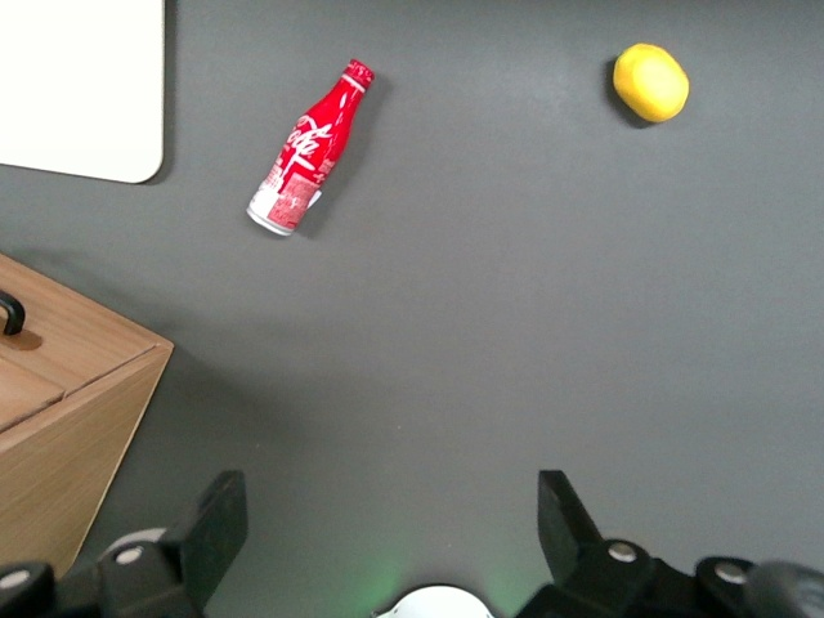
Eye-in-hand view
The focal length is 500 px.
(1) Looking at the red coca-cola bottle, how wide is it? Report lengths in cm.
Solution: 5.0 centimetres
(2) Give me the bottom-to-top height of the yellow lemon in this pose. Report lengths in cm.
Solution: 4.5 centimetres
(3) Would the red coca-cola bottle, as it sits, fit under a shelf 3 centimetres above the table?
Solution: no
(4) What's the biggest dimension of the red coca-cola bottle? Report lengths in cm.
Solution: 18.4 centimetres
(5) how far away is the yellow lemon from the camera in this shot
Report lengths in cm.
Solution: 47.4 centimetres
